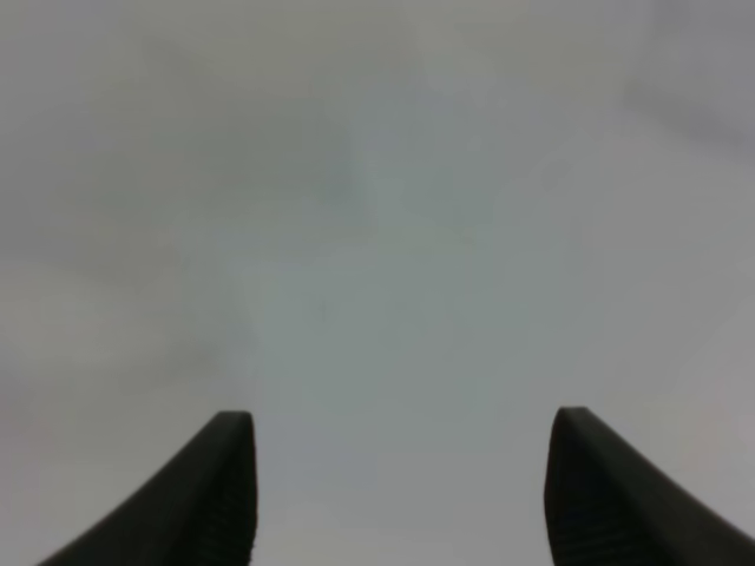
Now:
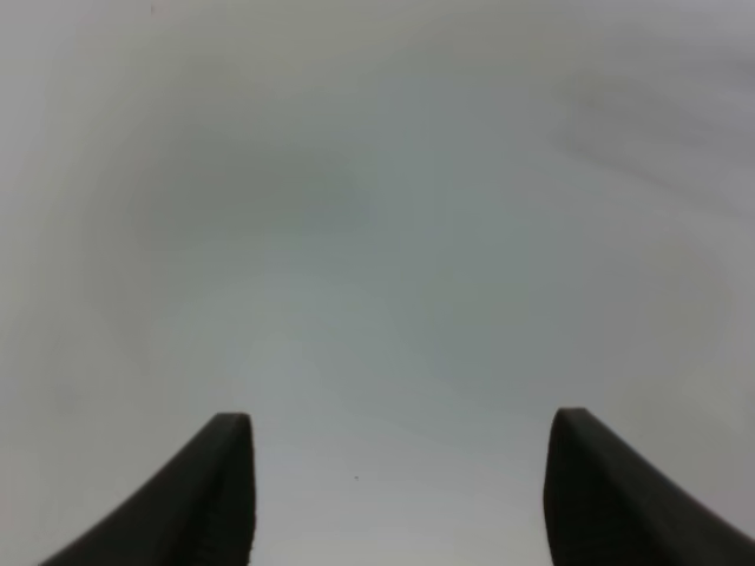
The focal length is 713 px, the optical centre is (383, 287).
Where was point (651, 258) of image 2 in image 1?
out of view
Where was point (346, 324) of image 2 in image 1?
out of view
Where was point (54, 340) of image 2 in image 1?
out of view
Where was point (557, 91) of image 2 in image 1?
out of view
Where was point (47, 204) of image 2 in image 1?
out of view
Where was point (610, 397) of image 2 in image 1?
out of view
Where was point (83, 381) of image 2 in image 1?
out of view
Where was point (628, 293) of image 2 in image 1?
out of view
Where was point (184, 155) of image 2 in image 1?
out of view
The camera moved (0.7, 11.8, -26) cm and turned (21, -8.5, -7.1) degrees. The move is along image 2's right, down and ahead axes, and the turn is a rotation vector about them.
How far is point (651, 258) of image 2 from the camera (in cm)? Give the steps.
Same point in image 1: out of view, so can't triangulate
Depth by eye ≈ 37.2 cm
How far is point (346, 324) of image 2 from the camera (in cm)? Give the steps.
Same point in image 1: out of view, so can't triangulate
Depth by eye ≈ 35.6 cm
